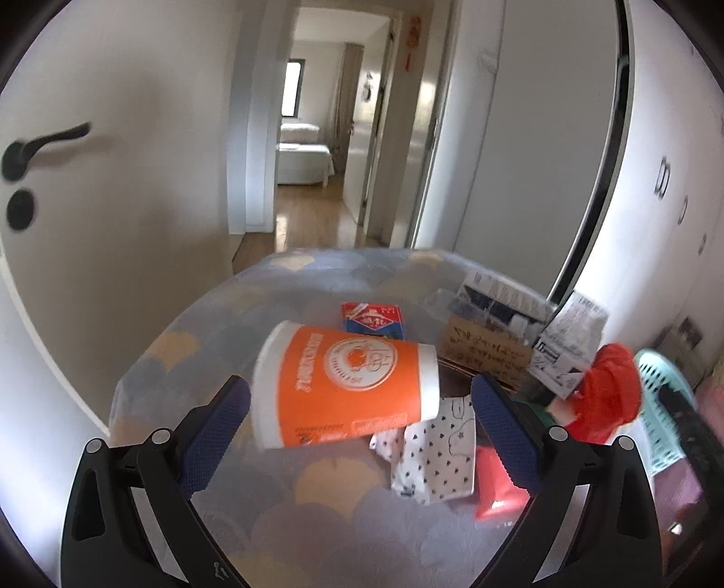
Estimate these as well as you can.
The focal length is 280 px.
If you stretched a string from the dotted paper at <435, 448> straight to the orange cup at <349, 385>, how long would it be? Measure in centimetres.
8.3 centimetres

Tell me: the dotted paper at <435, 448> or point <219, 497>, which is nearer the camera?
Point <219, 497>

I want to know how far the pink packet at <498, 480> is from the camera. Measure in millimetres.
147 millimetres

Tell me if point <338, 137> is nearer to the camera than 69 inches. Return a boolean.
False

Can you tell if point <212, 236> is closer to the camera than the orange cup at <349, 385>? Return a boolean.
False

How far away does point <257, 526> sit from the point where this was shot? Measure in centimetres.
12.2 centimetres

